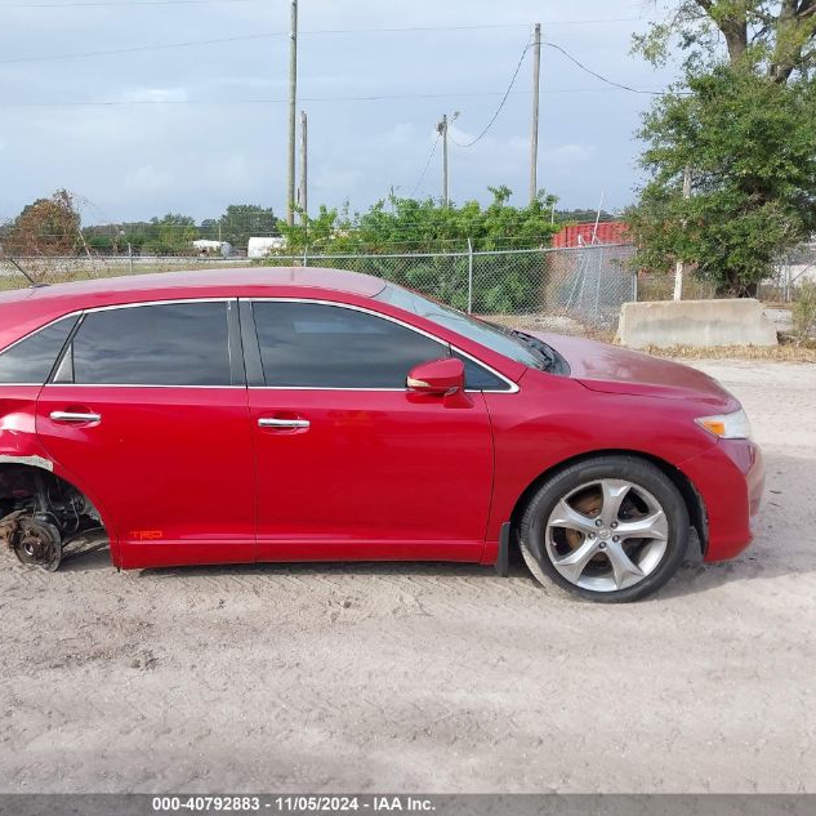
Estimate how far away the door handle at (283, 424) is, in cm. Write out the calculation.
Opposite edges: (257, 423), (310, 425)
True size: about 25.1 cm
Size in the image = sqrt((310 - 257)^2 + (425 - 423)^2) = 53 px
Focal length: about 870 px
Depth = focal length * true size / size in the image = 870 * 25.1 / 53 = 412.0 cm
